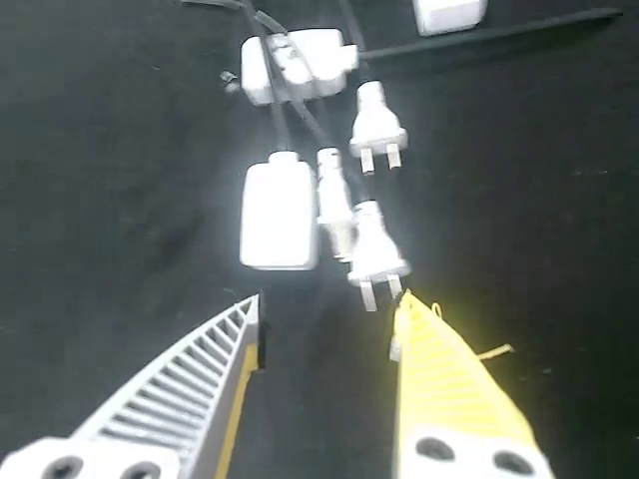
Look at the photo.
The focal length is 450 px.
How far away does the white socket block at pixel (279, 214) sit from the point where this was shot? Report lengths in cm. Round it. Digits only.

20

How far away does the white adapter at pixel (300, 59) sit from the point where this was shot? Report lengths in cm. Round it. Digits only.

22

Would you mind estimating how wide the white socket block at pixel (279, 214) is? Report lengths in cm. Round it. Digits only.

3

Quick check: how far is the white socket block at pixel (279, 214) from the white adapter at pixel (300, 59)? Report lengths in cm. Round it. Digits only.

8

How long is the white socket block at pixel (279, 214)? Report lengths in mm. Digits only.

54

